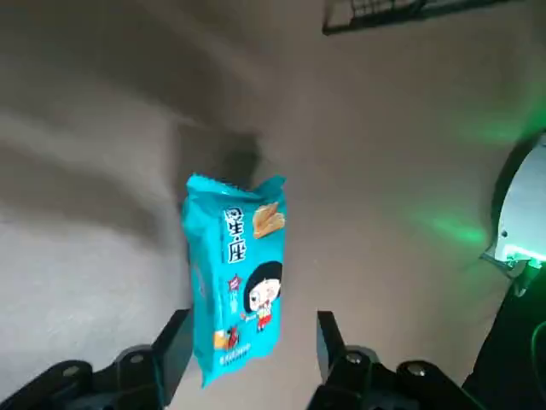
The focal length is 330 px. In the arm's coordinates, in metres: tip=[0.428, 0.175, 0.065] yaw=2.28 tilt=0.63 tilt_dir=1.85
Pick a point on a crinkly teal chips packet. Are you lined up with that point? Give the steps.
Crinkly teal chips packet: pixel (234, 226)
Going straight down, the gripper lands at: (239, 303)
Error right in the image: about 0.000 m
Error up in the image: about 0.043 m
Image right, in the arm's axes = (cos(yaw), sin(yaw)) = (cos(2.28), sin(2.28)) = (-0.651, 0.759)
Image up, in the arm's axes = (-sin(yaw), cos(yaw)) = (-0.759, -0.651)
Move = error right * image right + error up * image up = 0.000 * (-0.651, 0.759) + 0.043 * (-0.759, -0.651) = (-0.033, -0.028) m
Target = tip + move = (0.428, 0.175) + (-0.033, -0.028) = (0.395, 0.147) m
Distance to move = sqrt((-0.033)^2 + (-0.028)^2) = 0.043 m
Lined up (within 0.02 m)? 0.043 >= 0.02, so no
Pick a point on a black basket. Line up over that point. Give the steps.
Black basket: pixel (357, 14)
Going straight down, the gripper lands at: (239, 303)
Error right in the image: about 0.110 m
Error up in the image: about 0.145 m
Image right, in the arm's axes = (cos(yaw), sin(yaw)) = (cos(2.28), sin(2.28)) = (-0.651, 0.759)
Image up, in the arm's axes = (-sin(yaw), cos(yaw)) = (-0.759, -0.651)
Move = error right * image right + error up * image up = 0.110 * (-0.651, 0.759) + 0.145 * (-0.759, -0.651) = (-0.182, -0.011) m
Target = tip + move = (0.428, 0.175) + (-0.182, -0.011) = (0.246, 0.164) m
Distance to move = sqrt((-0.182)^2 + (-0.011)^2) = 0.182 m
Lined up already (within 0.02 m)? 0.182 >= 0.02, so no
